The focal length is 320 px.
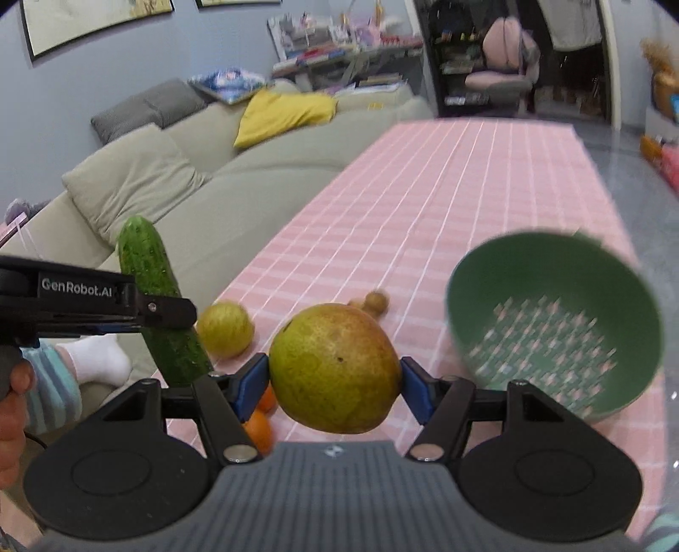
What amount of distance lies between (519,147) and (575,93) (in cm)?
332.6

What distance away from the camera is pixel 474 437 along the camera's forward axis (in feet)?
0.682

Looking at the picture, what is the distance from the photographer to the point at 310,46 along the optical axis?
172.0cm

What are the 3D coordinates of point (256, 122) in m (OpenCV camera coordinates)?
(-0.352, -0.723, 1.244)

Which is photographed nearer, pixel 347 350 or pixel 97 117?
pixel 347 350

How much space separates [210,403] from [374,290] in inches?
11.37

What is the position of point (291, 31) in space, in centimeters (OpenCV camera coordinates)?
(-30.3, -173.4, 164.2)

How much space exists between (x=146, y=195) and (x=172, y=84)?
75.1 centimetres

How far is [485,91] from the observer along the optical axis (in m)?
1.652

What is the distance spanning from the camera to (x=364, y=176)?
0.676 metres

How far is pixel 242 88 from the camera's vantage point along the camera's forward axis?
1267 mm

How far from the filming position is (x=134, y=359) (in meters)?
0.432

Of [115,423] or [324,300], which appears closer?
[115,423]

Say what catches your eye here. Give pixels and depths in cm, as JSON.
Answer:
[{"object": "counter", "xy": [446, 204], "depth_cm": 49.5}, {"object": "pear", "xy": [335, 367], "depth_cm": 11.1}, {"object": "green colander", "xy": [556, 327], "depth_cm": 25.5}]

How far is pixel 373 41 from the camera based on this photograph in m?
2.068

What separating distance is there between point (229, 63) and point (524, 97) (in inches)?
77.36

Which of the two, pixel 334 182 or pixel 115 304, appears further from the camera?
pixel 334 182

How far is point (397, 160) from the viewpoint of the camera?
702 mm
